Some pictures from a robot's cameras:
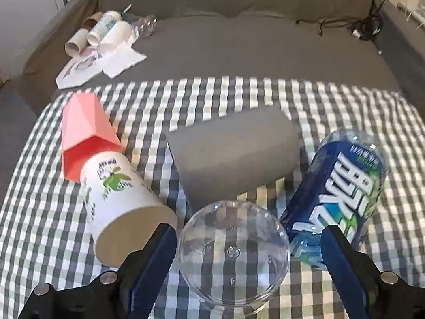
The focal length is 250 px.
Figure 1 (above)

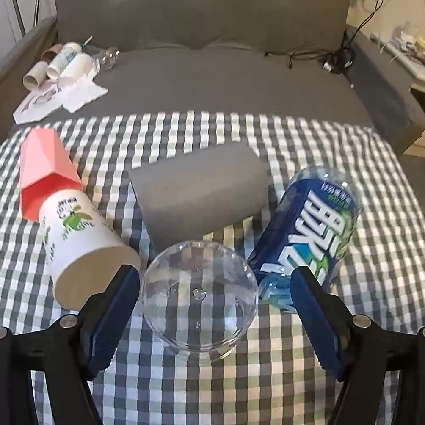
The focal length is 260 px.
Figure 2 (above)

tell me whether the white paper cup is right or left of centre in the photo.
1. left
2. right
1.
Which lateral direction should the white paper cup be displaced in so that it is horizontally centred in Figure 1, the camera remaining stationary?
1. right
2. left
1.
